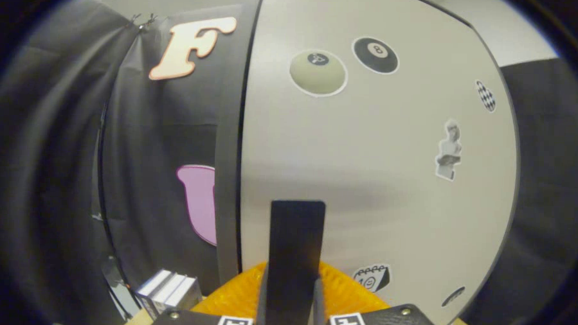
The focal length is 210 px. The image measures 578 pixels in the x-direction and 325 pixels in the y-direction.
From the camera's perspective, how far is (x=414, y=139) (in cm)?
15.5

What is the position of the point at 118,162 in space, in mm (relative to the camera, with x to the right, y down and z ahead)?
(-600, -16, 566)

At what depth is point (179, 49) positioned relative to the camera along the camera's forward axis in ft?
2.001

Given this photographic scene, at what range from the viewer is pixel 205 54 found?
610mm

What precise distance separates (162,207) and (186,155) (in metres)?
0.208

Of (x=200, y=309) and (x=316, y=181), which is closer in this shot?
(x=200, y=309)

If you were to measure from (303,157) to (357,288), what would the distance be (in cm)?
10.2

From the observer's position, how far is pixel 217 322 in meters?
0.055

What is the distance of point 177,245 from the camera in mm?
563

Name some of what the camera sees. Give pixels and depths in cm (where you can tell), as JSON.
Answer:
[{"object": "flat dark handle", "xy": [296, 261], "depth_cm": 10.6}, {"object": "cabinet door", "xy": [377, 166]}]

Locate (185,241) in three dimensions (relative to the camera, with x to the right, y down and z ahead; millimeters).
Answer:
(-330, 280, 565)

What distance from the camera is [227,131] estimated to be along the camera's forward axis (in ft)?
0.449

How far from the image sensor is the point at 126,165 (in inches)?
22.59

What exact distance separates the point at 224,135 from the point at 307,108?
6.2cm

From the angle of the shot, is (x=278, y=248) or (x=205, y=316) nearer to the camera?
(x=205, y=316)

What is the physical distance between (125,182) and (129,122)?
243mm

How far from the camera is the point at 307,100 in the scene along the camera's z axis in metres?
0.148

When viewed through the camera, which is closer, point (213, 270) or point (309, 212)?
point (309, 212)
